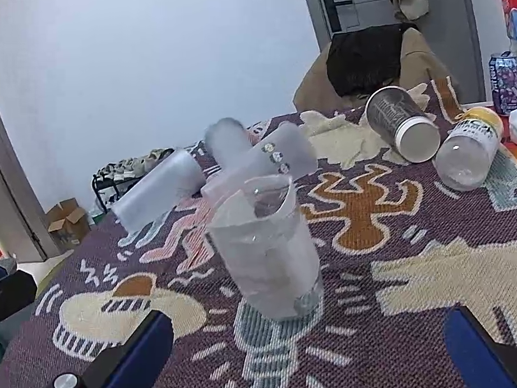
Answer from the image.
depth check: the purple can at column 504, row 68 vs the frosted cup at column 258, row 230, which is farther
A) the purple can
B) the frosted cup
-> A
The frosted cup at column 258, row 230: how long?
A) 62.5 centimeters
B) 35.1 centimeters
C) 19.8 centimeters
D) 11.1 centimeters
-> D
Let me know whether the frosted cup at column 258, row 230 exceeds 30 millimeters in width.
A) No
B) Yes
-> B
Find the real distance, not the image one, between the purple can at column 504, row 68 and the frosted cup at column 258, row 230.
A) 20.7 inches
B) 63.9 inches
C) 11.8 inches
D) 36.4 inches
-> A
